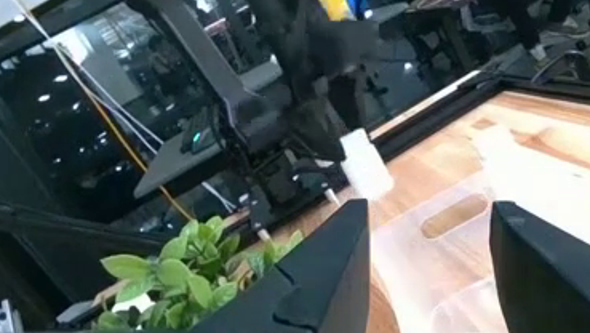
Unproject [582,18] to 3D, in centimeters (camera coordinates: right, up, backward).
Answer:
(190.3, 98.0, -308.0)

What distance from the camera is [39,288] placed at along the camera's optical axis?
77.8cm

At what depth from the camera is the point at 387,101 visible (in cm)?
337.4

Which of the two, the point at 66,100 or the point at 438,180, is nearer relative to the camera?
the point at 438,180

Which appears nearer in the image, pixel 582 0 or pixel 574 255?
pixel 574 255

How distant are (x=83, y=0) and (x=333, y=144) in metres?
3.593

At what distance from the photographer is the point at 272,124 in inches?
28.11

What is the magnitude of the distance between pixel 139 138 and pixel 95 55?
26.34 inches

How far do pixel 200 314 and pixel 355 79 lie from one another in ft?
0.954

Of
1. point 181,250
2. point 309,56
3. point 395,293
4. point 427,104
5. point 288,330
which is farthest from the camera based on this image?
point 427,104

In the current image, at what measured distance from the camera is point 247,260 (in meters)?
0.397

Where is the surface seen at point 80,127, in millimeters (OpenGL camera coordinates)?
(-1437, 279, -3806)

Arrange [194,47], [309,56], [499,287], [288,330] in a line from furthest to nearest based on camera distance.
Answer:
[194,47] → [309,56] → [499,287] → [288,330]

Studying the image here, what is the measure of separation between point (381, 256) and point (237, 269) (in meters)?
0.194

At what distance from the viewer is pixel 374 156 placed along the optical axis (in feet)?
1.858

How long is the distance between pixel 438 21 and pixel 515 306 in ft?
9.215

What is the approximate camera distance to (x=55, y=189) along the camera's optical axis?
12.763ft

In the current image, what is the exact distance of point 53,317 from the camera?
766 millimetres

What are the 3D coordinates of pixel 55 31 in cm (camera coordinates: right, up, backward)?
(-157.2, 90.9, -368.3)

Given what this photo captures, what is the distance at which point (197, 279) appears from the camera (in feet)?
1.073

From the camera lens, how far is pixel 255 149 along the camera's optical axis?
71.1 centimetres

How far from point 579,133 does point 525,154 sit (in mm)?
63

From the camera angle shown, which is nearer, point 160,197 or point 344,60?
point 344,60
